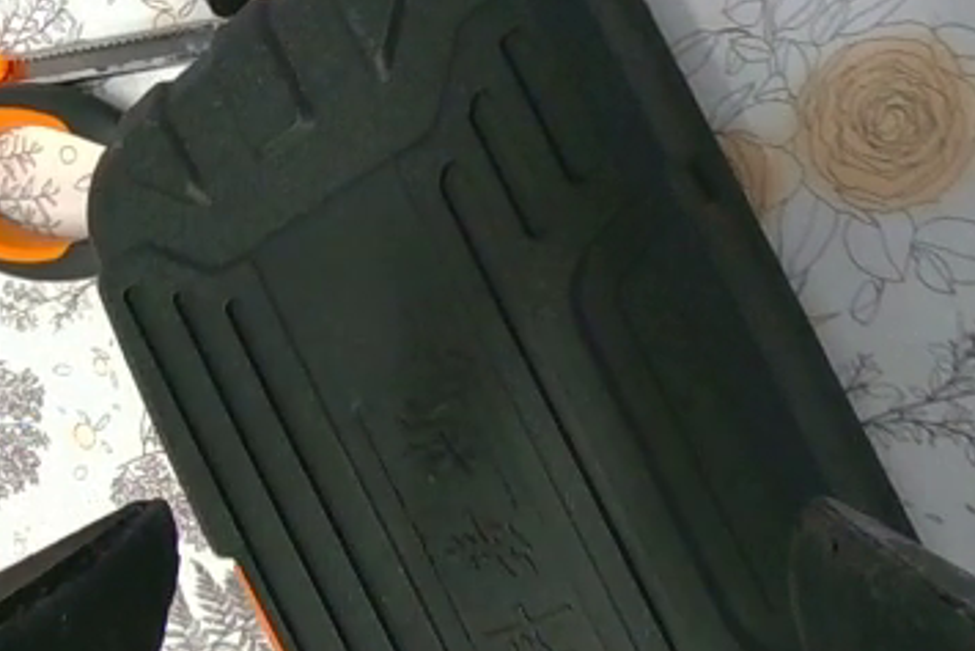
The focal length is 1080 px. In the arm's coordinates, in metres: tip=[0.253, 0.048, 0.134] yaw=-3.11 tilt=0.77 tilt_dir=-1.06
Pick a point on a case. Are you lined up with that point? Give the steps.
Case: at (503, 451)
Spot straight below the gripper: (618, 416)
Offset right in the image: about -0.023 m
Offset up in the image: about -0.009 m
Image right, in the arm's axes = (cos(yaw), sin(yaw)) = (cos(-3.11), sin(-3.11)) = (-1.000, -0.032)
Image up, in the arm's axes = (-sin(yaw), cos(yaw)) = (0.032, -1.000)
Move = offset right * image right + offset up * image up = -0.023 * (-1.000, -0.032) + (-0.009) * (0.032, -1.000) = (0.023, 0.010) m
New position = tip + move = (0.253, 0.048) + (0.023, 0.010) = (0.276, 0.058) m
Length of the move = sqrt(0.023^2 + 0.010^2) = 0.025 m
Lined up (within 0.02 m)? 0.025 >= 0.02, so no
